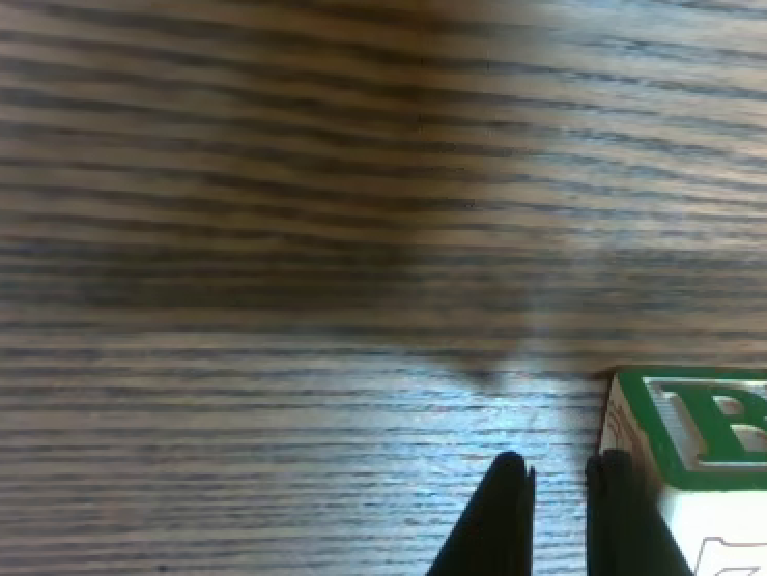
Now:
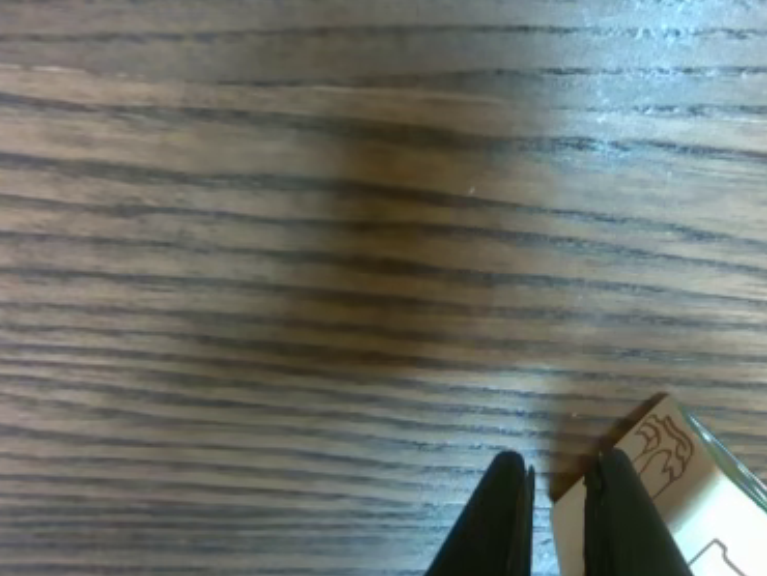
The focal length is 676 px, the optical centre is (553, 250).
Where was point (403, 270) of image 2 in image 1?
out of view
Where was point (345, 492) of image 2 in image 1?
[270, 227]
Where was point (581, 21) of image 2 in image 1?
out of view
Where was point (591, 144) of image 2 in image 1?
out of view
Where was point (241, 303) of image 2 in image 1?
out of view
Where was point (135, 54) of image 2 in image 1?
out of view
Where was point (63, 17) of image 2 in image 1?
out of view
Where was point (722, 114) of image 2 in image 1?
out of view
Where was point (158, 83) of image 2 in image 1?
out of view
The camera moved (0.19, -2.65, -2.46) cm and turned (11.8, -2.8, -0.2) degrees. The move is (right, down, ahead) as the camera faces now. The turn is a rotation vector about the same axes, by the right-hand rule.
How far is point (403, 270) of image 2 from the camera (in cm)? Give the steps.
Match in image 1: out of view, so can't triangulate
Depth by eye: about 11.2 cm
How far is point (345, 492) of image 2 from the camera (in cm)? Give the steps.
Match in image 1: (270, 227)
Lens distortion: small
Corrected for the turn = (270, 227) rotated by (-11.8, 2.8, 0.2) degrees = (304, 366)
Shift in y = 366 - 492 = -126 px
Pixels from centre = 366 - 250 = 116 px
Depth = (focal length * move down - pixels from centre * move ahead) / shift = (676 * (-2.65) - 116 * (-2.46)) / (-126) = (-1791.4 - (-285.36)) / (-126) = -1506.04 / (-126) = 12.0 cm
